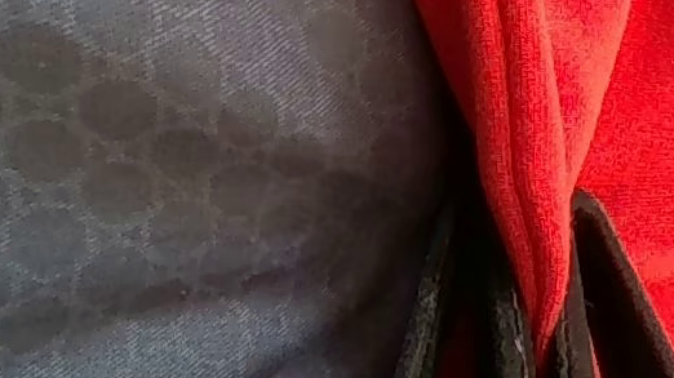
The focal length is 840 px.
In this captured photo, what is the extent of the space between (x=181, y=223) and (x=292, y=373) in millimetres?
23

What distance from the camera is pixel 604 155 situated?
0.351 ft

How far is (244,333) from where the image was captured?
8.7cm

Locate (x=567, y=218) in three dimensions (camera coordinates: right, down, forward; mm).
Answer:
(26, 3, 91)

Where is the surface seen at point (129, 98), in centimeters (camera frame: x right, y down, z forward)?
(-1.7, -0.7, 7.3)

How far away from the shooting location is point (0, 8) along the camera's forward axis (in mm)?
65

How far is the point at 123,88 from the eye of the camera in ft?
0.24

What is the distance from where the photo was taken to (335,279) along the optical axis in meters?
0.09

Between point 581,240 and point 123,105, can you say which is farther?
point 581,240

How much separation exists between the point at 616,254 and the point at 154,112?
56mm

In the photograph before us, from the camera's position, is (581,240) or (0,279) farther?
(581,240)

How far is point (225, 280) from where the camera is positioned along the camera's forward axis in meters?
0.08

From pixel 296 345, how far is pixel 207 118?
0.03 metres

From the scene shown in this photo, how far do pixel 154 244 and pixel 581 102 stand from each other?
5.1 centimetres

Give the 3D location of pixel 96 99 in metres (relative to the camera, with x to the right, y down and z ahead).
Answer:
(-0.019, -0.007, 0.071)

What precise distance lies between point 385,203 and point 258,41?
26mm

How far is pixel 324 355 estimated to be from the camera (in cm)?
9.4

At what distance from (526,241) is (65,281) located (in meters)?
0.05

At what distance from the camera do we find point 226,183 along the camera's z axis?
81 millimetres

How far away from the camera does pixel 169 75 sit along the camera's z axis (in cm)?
7.4
